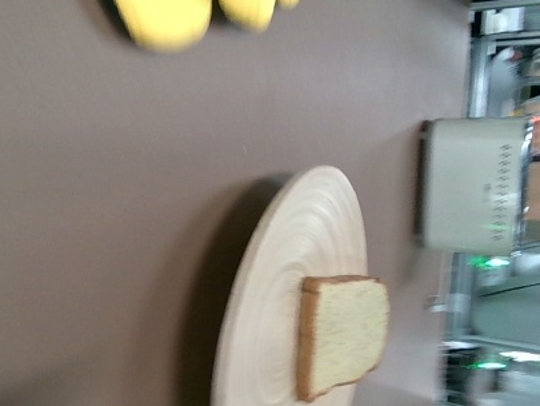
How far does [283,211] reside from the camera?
371mm

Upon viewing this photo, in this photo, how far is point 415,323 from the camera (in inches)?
42.06

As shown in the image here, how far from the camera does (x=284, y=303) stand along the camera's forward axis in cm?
42.3

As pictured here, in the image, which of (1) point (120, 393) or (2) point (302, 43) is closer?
(1) point (120, 393)

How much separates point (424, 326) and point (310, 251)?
0.834m

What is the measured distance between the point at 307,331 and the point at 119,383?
202 millimetres

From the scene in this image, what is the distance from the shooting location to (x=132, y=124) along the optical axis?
0.915 feet

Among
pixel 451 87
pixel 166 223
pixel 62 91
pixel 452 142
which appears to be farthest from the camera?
pixel 451 87

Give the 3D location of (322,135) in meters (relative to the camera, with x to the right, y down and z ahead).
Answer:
(0.052, -0.067, 0.527)

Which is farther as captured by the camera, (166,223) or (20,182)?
(166,223)

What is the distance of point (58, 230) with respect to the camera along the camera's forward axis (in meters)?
0.236

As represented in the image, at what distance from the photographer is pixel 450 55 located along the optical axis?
1168 millimetres

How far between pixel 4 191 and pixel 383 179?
1.978ft

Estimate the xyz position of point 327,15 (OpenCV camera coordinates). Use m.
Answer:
(0.055, -0.181, 0.518)

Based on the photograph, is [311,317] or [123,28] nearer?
[123,28]

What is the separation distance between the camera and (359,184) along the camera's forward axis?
0.652 m

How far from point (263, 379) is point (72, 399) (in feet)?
0.592

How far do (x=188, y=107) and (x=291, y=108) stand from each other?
0.152 m

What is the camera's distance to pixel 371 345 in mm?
530

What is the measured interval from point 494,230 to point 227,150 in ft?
2.284

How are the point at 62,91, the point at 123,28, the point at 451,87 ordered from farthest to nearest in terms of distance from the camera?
the point at 451,87 > the point at 123,28 > the point at 62,91

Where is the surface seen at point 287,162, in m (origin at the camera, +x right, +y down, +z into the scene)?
(0.015, -0.035, 0.456)

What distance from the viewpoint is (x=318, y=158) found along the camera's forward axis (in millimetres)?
521
